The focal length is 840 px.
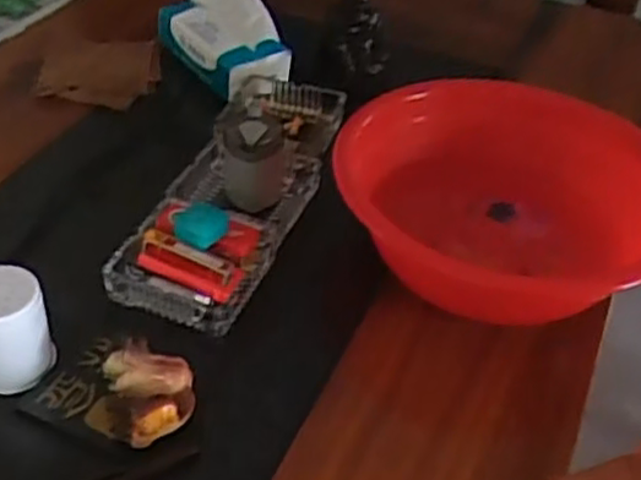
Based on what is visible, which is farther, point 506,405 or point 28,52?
point 28,52

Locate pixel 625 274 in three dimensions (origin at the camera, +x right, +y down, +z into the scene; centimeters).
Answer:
(23.3, 2.7, 66.4)

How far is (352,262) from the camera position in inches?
30.45

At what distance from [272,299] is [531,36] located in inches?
23.80

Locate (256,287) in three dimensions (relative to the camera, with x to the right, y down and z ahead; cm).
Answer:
(-5.5, 4.0, 71.7)

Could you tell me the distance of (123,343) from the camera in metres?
0.678

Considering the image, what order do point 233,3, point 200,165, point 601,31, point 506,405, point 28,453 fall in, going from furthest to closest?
point 601,31
point 233,3
point 200,165
point 506,405
point 28,453

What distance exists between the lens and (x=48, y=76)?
975mm

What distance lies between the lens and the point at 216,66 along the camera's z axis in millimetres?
968

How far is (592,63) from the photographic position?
1.170m

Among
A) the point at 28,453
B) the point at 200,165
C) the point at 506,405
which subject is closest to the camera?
the point at 28,453

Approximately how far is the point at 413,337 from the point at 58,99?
1.569ft

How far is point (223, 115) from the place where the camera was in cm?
88.5

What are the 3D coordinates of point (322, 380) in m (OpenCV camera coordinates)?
(0.002, 0.113, 0.677)

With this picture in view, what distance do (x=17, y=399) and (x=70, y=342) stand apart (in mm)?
62

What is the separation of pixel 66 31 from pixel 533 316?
0.693m

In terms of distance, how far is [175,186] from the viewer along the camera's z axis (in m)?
0.818

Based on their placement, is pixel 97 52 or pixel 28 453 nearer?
pixel 28 453

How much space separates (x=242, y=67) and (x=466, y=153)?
27.3cm

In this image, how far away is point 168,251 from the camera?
704 mm

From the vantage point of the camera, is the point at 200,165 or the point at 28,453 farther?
the point at 200,165

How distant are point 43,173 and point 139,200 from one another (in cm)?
10.4

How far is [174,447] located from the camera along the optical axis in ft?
1.984
